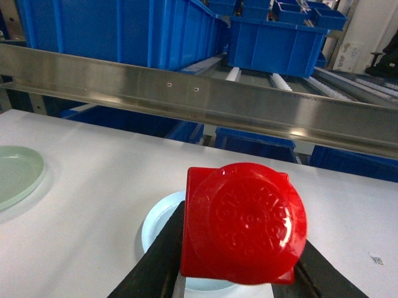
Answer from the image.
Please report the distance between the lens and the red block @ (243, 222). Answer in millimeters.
63 millimeters

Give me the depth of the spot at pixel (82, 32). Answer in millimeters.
497 millimeters

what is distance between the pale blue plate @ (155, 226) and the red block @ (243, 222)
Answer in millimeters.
356 millimeters

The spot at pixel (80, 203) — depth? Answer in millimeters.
422 millimeters

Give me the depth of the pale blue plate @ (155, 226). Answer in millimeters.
395 millimeters

